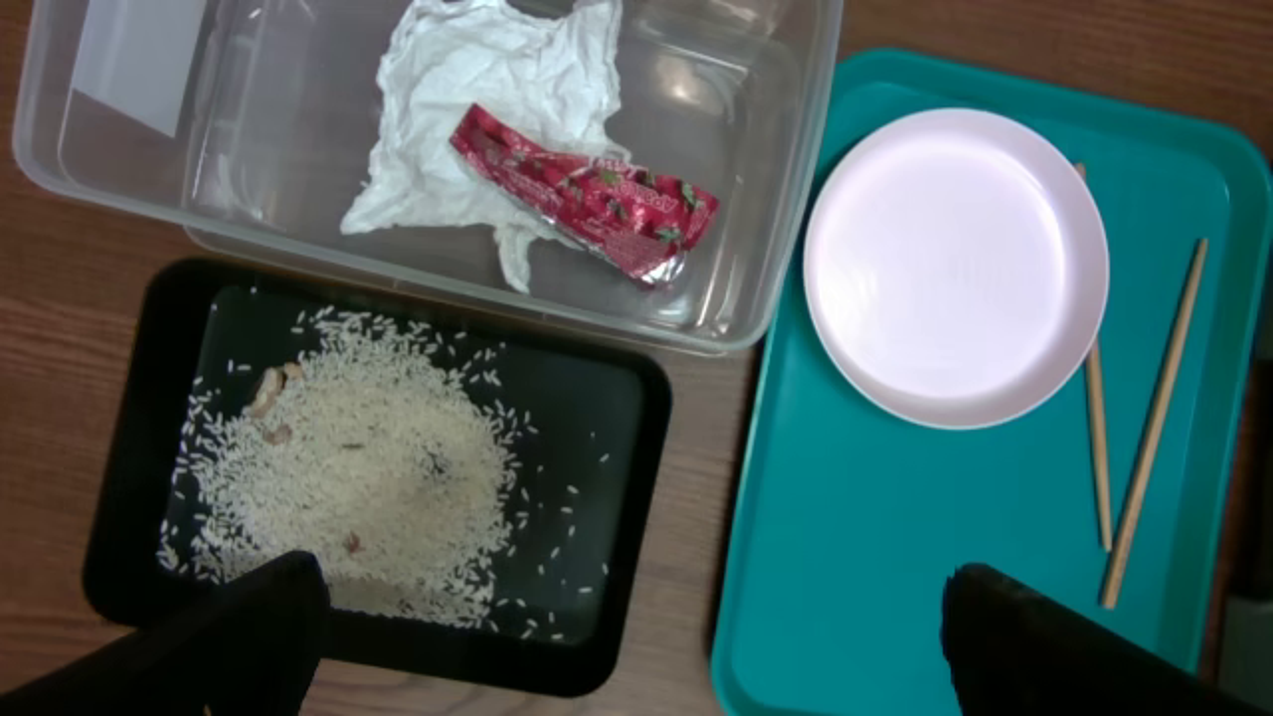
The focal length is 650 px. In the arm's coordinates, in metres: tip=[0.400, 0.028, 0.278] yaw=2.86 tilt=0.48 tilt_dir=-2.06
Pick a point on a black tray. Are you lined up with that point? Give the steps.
Black tray: at (593, 388)
Spot straight below the gripper: (585, 424)
Offset right in the picture ~ 0.005 m
Offset up in the picture ~ 0.020 m
Picture right, in the arm's axes = (cos(yaw), sin(yaw)) = (cos(2.86), sin(2.86)) = (-0.961, 0.278)
Picture up, in the arm's axes = (-sin(yaw), cos(yaw)) = (-0.278, -0.961)
Move = offset right * picture right + offset up * picture up = 0.005 * (-0.961, 0.278) + 0.020 * (-0.278, -0.961) = (-0.010, -0.018) m
Target = tip + move = (0.400, 0.028) + (-0.010, -0.018) = (0.390, 0.010) m
Length of the move = sqrt((-0.010)**2 + (-0.018)**2) = 0.021 m
Lined up (within 0.02 m)? 0.021 >= 0.02, so no
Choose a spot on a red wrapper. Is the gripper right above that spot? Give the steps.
Red wrapper: at (639, 215)
Spot straight below the gripper: (585, 424)
Offset right in the picture ~ 0.026 m
Offset up in the picture ~ 0.112 m
Picture right, in the arm's axes = (cos(yaw), sin(yaw)) = (cos(2.86), sin(2.86)) = (-0.961, 0.278)
Picture up, in the arm's axes = (-sin(yaw), cos(yaw)) = (-0.278, -0.961)
Move = offset right * picture right + offset up * picture up = 0.026 * (-0.961, 0.278) + 0.112 * (-0.278, -0.961) = (-0.056, -0.100) m
Target = tip + move = (0.400, 0.028) + (-0.056, -0.100) = (0.344, -0.072) m
Length of the move = sqrt((-0.056)**2 + (-0.100)**2) = 0.115 m
Lined up (within 0.02 m)? 0.115 >= 0.02, so no
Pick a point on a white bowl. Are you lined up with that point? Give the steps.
White bowl: at (957, 251)
Spot straight below the gripper: (585, 424)
Offset right in the picture ~ 0.225 m
Offset up in the picture ~ 0.105 m
Picture right, in the arm's axes = (cos(yaw), sin(yaw)) = (cos(2.86), sin(2.86)) = (-0.961, 0.278)
Picture up, in the arm's axes = (-sin(yaw), cos(yaw)) = (-0.278, -0.961)
Move = offset right * picture right + offset up * picture up = 0.225 * (-0.961, 0.278) + 0.105 * (-0.278, -0.961) = (-0.245, -0.038) m
Target = tip + move = (0.400, 0.028) + (-0.245, -0.038) = (0.155, -0.010) m
Length of the move = sqrt((-0.245)**2 + (-0.038)**2) = 0.248 m
Lined up (within 0.02 m)? 0.248 >= 0.02, so no
